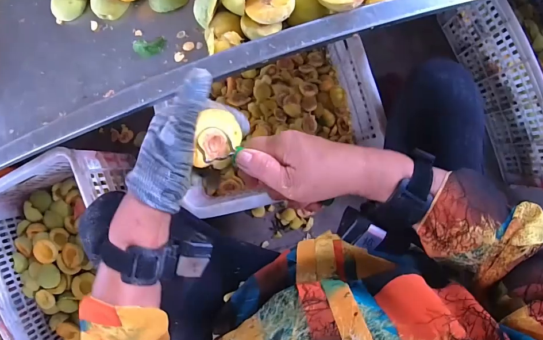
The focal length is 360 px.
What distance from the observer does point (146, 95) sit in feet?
1.23

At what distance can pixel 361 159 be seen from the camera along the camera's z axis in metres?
0.29

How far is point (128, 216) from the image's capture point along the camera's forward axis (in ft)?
0.94

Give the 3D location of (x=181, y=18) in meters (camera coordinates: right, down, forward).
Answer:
(-0.114, -0.201, 0.429)

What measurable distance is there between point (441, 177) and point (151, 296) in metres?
0.29

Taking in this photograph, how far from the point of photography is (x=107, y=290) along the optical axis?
28.7 centimetres

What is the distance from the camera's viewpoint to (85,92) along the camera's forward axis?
0.43m

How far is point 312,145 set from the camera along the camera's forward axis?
29.8 cm

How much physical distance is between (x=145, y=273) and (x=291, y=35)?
0.939 feet

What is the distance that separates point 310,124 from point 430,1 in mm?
383

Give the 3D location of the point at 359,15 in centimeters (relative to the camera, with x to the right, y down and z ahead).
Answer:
(10.7, -17.1, 37.0)

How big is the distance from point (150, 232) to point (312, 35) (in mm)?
265

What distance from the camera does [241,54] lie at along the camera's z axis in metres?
0.37

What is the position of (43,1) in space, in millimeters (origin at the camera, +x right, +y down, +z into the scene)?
(-359, -278, 440)

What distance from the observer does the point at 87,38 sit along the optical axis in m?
0.43

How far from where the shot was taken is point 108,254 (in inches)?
11.26

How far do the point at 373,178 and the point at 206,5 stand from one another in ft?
0.88
